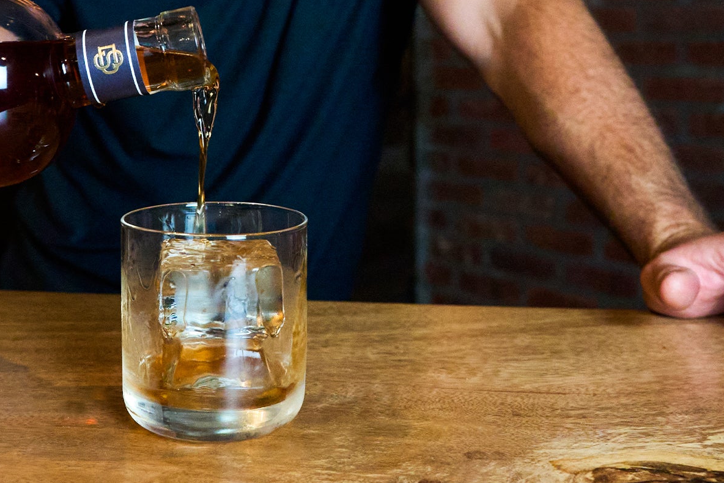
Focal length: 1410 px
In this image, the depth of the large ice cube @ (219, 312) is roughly 559 millimetres.
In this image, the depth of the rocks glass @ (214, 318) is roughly 559 millimetres.
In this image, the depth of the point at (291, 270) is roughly 575 millimetres.
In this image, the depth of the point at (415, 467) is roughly 560 millimetres.
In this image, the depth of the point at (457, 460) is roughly 566 millimetres.
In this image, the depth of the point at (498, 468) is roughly 559 millimetres.
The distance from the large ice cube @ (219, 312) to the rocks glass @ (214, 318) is 3 millimetres.
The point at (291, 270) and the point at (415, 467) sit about 92 millimetres from each other.
